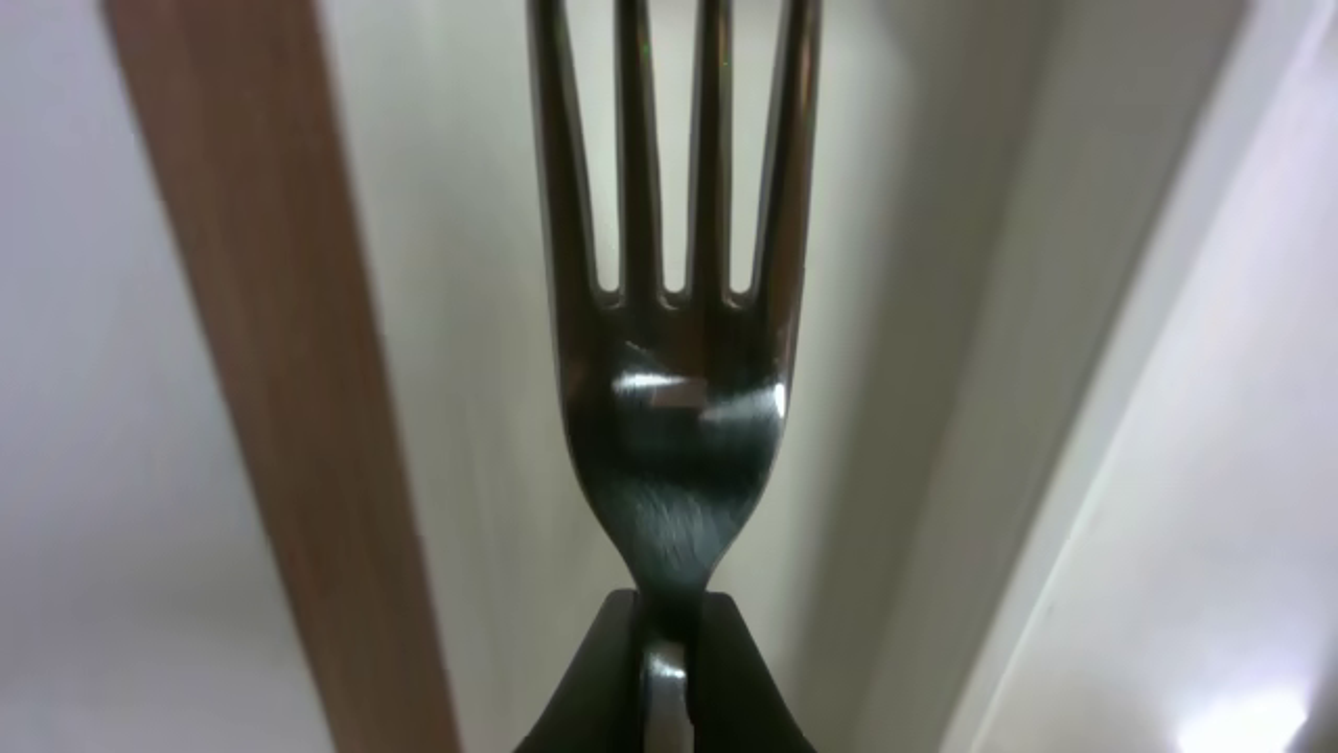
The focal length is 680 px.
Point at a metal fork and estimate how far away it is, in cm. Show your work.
Pixel: (676, 358)
Endpoints: (559, 375), (791, 375)
Apparent size = 791 - 559 = 232 px
Actual size ~ 2.8 cm
Depth = focal length * actual size / apparent size = 680 * 2.8 / 232 = 8.2 cm
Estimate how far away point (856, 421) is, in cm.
15.0
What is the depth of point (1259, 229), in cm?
11.0
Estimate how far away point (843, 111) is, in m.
0.124
